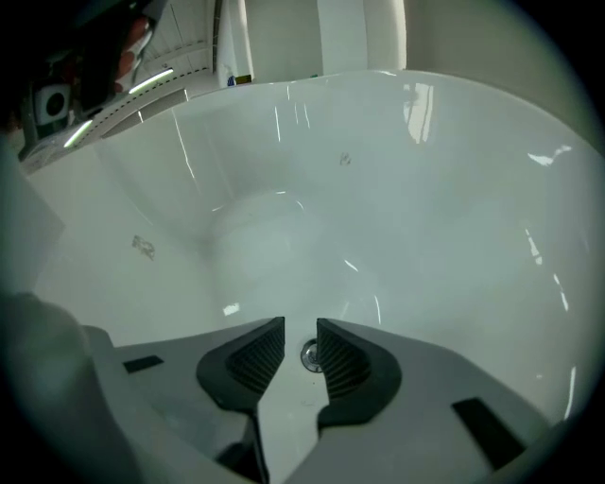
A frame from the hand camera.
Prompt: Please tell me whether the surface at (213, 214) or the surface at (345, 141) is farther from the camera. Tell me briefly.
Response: The more distant is the surface at (213, 214).

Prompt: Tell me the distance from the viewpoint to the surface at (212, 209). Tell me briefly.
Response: 49.4 cm from the camera.

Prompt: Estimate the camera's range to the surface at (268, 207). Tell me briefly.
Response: Roughly 53.3 cm.

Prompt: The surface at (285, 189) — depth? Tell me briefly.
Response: About 56.4 cm from the camera.

